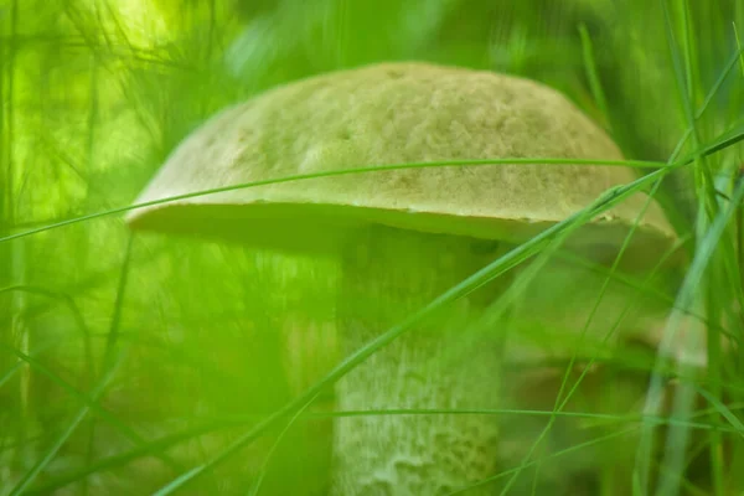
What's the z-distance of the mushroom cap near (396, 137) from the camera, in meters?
Close to 0.131 meters.
